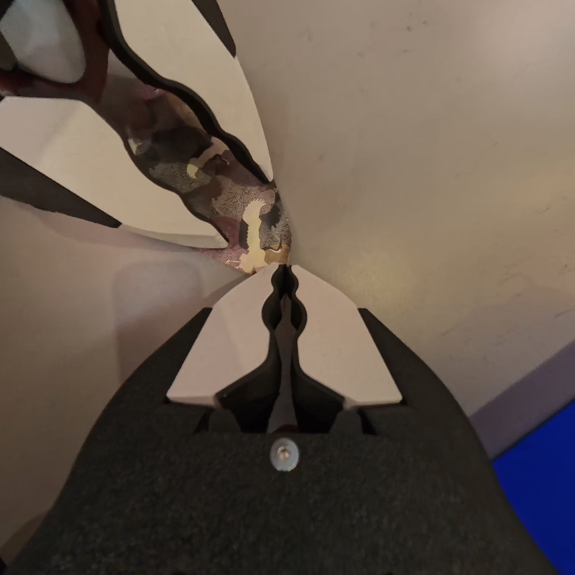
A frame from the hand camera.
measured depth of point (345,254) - 15.1 centimetres
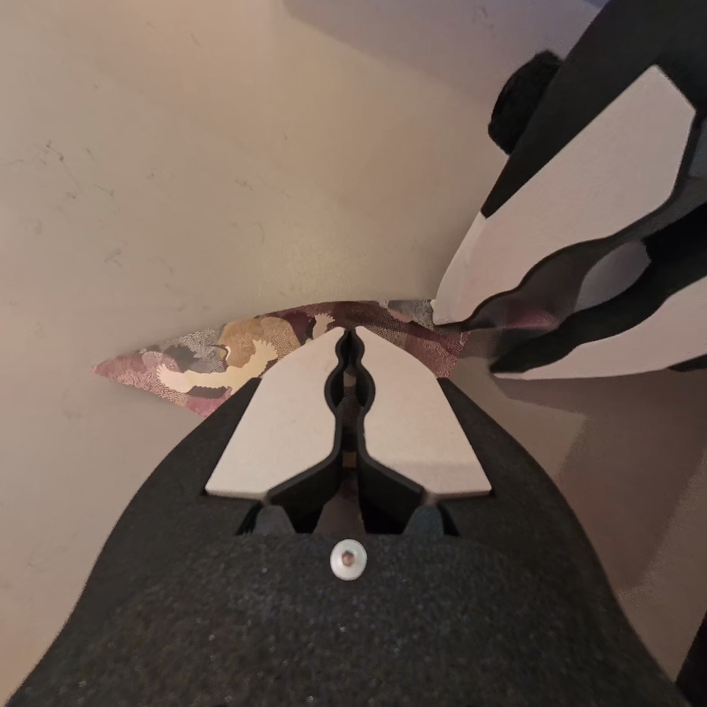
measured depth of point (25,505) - 13.9 centimetres
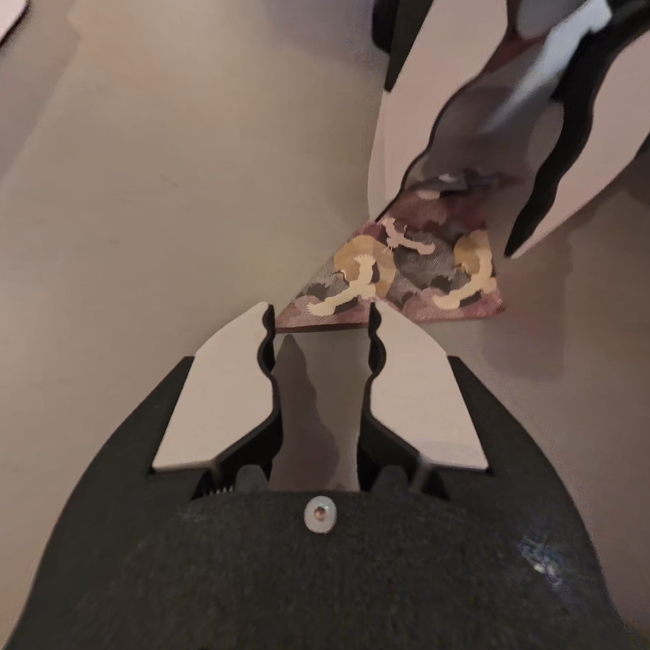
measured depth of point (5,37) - 21.0 centimetres
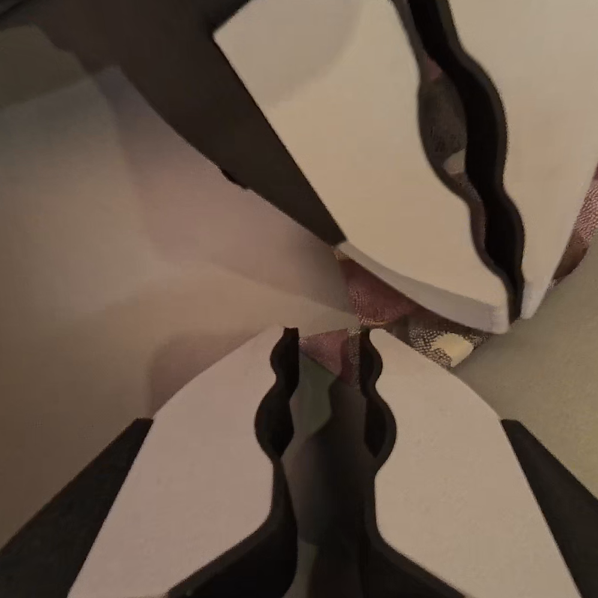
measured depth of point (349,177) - 9.4 centimetres
